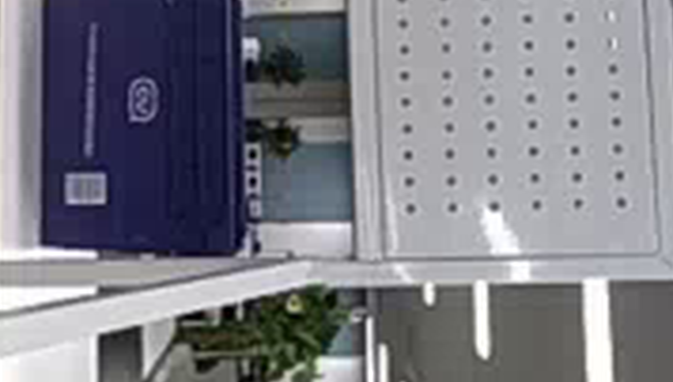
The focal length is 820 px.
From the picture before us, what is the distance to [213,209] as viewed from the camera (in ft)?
4.290

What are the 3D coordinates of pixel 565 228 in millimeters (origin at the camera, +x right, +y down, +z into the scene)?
(132, 20, 524)

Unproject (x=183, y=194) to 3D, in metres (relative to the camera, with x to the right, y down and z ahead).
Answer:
(-0.249, 0.006, 1.313)

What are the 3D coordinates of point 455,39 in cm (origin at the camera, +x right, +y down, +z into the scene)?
(7.0, -9.3, 51.2)

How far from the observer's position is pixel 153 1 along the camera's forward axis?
131.9cm

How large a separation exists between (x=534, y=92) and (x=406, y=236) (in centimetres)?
11.7

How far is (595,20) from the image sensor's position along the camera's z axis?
52.1 centimetres

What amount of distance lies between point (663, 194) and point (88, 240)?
996 mm

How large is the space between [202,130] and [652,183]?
2.915ft

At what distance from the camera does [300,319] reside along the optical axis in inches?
325.51

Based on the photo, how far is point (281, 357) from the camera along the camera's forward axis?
327.84 inches

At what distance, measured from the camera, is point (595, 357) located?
160.88 inches

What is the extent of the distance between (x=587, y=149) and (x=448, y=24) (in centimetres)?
11.1

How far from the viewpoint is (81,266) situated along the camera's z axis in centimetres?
50.5

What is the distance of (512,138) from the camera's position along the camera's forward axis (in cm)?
51.8

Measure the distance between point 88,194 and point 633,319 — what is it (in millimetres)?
2985

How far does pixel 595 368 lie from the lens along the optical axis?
409.6 cm

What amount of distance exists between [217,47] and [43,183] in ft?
1.213
